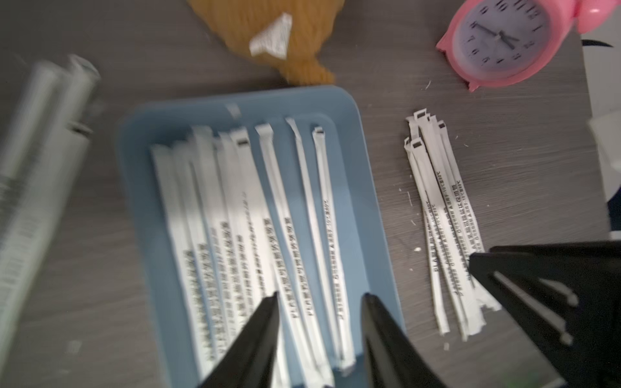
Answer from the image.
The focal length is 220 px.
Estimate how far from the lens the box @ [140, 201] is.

~159 millimeters

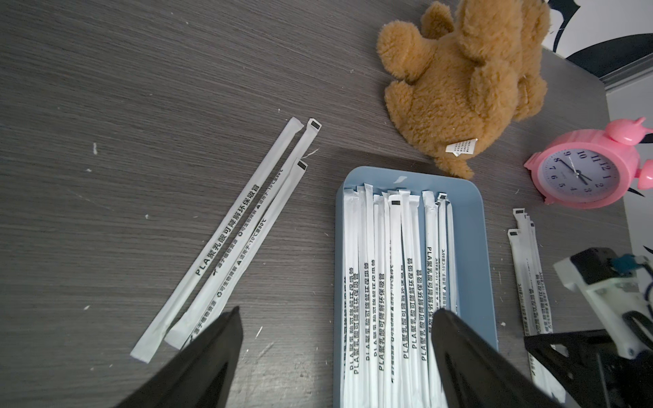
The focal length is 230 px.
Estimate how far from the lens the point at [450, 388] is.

~85 millimeters

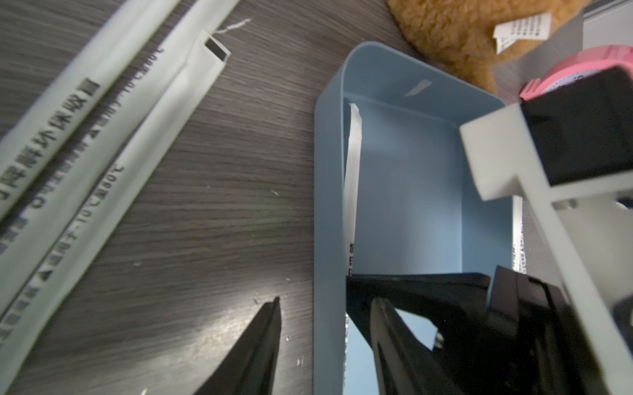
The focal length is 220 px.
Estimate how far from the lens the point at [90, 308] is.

~89 millimeters

